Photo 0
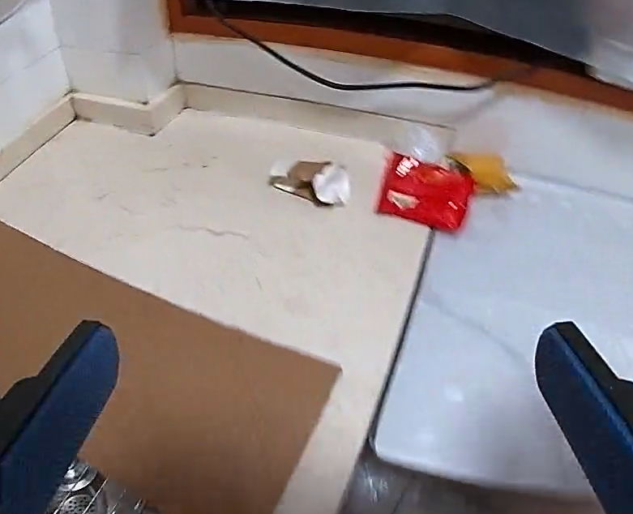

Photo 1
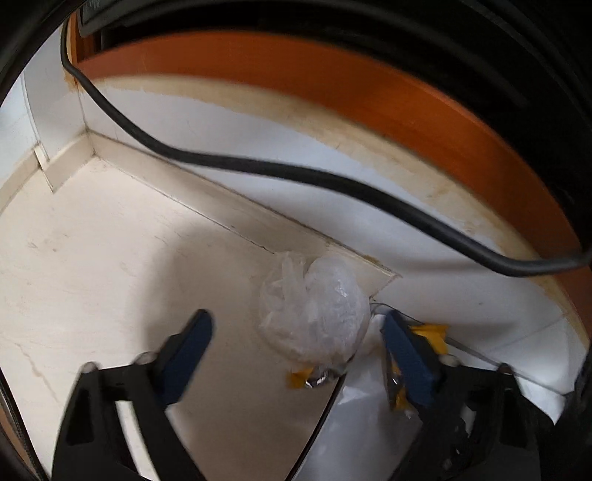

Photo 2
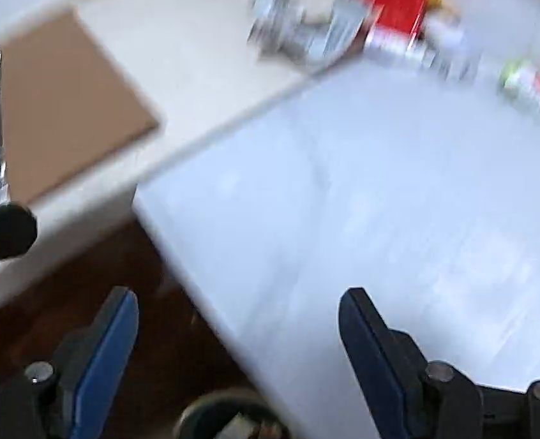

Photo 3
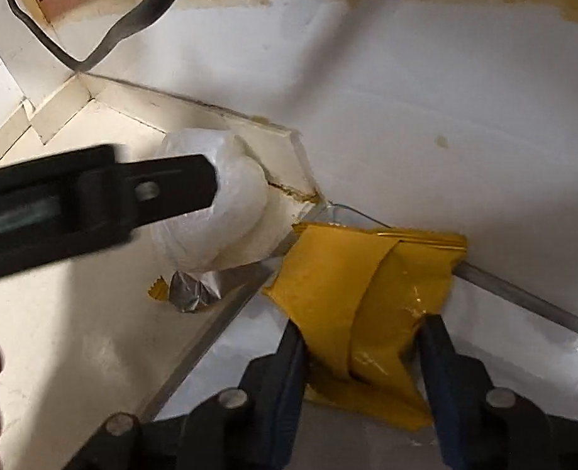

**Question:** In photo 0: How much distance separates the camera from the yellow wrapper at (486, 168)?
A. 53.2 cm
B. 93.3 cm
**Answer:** A

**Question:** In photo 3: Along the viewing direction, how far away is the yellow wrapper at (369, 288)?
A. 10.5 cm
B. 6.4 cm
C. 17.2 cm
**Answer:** A

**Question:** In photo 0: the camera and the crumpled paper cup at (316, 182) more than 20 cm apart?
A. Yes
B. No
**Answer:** A

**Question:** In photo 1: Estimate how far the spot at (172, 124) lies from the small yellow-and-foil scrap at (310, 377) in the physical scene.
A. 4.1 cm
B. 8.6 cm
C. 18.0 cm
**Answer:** C

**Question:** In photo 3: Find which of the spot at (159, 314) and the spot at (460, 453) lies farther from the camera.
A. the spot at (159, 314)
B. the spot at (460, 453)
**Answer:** A

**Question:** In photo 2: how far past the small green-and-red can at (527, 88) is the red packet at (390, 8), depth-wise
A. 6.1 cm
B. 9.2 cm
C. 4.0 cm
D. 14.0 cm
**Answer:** A

